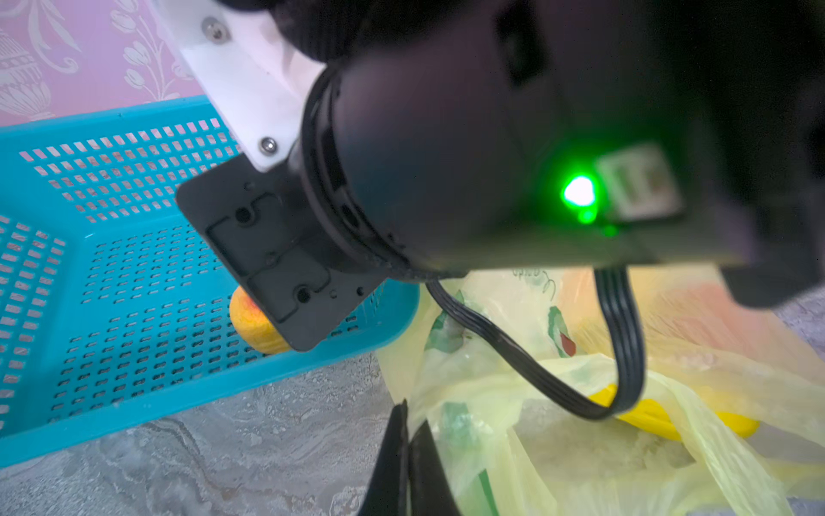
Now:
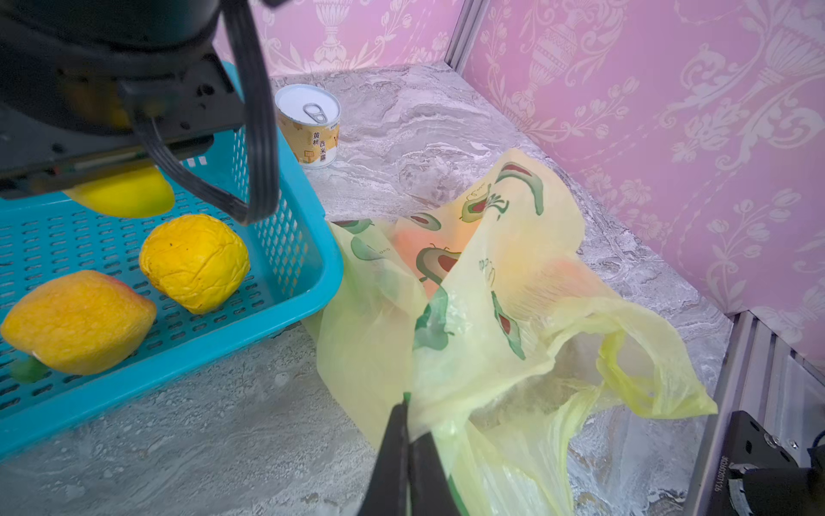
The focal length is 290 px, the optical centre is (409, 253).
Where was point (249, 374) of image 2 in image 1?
[375, 365]
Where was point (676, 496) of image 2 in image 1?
out of view
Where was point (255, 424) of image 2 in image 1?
[381, 412]
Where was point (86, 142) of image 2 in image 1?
moved
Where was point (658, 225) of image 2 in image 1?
out of view
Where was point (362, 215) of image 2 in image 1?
hidden
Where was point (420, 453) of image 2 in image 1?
on the gripper
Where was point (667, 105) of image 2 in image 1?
out of view
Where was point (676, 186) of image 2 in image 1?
out of view
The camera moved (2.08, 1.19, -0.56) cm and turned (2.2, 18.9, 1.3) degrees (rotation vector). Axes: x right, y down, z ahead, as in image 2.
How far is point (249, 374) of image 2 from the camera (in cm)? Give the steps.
Match in image 1: (375, 365)
Lens distortion: small
Without the rotation = (375, 365) rotated by (-2.2, -18.9, -1.3) degrees = (272, 392)
Disparity in x = 272 - 249 = 23 px
Pixels from centre = 272 - 409 = -137 px
Depth = (focal length * move right - pixels from centre * move ahead) / disparity = (290 * 2.08 - (-137) * (-0.56)) / 23 = (603.2 - 76.72) / 23 = 526.48 / 23 = 22.9 cm
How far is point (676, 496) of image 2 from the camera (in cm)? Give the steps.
Match in image 1: out of view, so can't triangulate
Depth by eye ~ 28.1 cm
